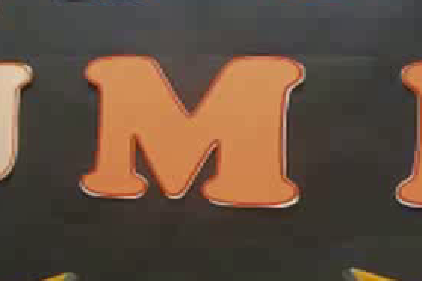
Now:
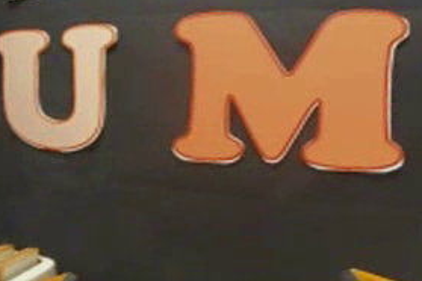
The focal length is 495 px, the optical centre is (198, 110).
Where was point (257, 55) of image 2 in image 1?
[161, 97]
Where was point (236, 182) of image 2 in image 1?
[140, 216]
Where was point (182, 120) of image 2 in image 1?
[89, 157]
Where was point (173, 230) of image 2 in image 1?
[80, 261]
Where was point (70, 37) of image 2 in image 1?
out of view
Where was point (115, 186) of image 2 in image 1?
[25, 218]
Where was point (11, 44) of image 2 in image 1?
out of view
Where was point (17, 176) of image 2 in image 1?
out of view
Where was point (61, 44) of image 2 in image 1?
out of view
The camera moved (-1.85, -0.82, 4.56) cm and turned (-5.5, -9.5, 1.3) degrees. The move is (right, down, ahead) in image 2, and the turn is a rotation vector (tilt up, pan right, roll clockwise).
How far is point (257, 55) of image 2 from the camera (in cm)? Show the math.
Same point in image 1: (161, 97)
Lens distortion: too large to triangulate
Estimated depth ≈ 76.9 cm
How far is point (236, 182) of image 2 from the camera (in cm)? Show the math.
Same point in image 1: (140, 216)
Lens distortion: too large to triangulate
Estimated depth ≈ 78.5 cm
